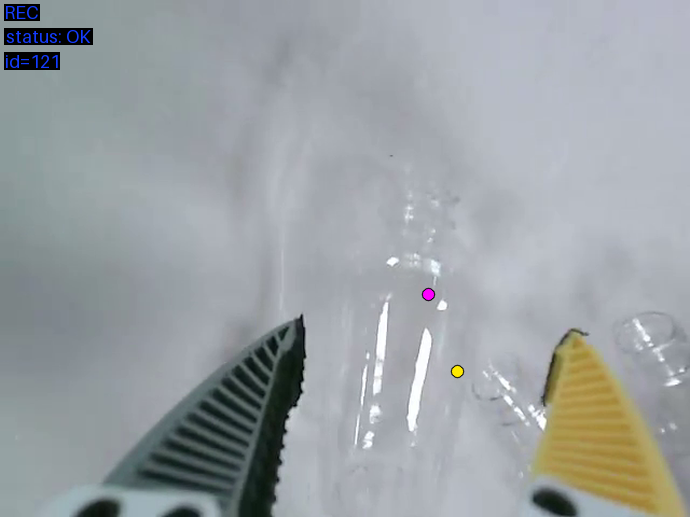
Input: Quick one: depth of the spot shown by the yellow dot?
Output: It's about 0.171 meters away.
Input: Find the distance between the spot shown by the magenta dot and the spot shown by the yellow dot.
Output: Close to 0.032 meters.
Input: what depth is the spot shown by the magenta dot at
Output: Roughly 0.160 meters.
